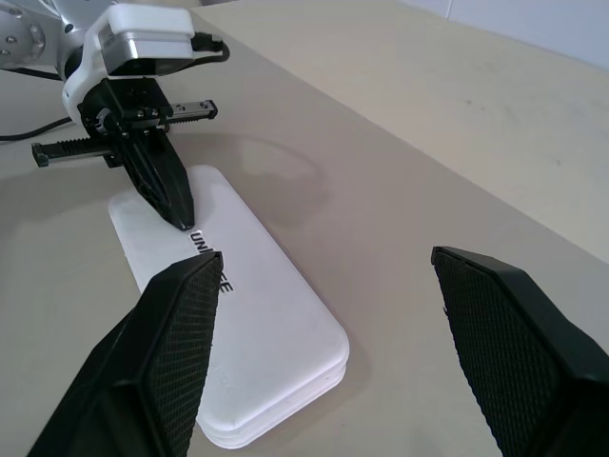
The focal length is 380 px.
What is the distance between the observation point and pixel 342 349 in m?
0.203

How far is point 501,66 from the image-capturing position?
49.8cm

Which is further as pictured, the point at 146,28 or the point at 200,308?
the point at 146,28

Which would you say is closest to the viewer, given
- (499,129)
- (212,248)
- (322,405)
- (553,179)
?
(322,405)

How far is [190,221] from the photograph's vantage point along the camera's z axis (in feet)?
0.839

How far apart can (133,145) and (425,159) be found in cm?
25.1

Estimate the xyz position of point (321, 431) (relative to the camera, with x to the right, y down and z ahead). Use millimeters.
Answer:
(11, 101, 183)

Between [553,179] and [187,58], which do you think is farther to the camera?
[553,179]

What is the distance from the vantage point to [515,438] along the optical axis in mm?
66

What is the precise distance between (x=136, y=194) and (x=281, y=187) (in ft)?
0.365

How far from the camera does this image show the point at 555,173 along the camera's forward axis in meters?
0.334

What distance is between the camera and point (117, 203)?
276 millimetres

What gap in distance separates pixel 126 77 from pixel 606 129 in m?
0.451

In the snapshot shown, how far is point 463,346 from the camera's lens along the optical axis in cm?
8.4

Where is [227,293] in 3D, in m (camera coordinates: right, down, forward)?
(-0.043, 0.040, 0.226)

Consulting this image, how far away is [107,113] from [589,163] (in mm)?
408

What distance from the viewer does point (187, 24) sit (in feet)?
0.683

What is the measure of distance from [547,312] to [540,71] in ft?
1.802

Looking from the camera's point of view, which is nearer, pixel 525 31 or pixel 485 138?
pixel 485 138

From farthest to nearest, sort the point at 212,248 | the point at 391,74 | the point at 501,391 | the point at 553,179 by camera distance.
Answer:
the point at 391,74 > the point at 553,179 > the point at 212,248 > the point at 501,391

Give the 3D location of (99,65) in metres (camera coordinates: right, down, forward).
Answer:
(-0.118, -0.096, 0.221)

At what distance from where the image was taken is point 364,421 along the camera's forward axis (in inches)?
7.28
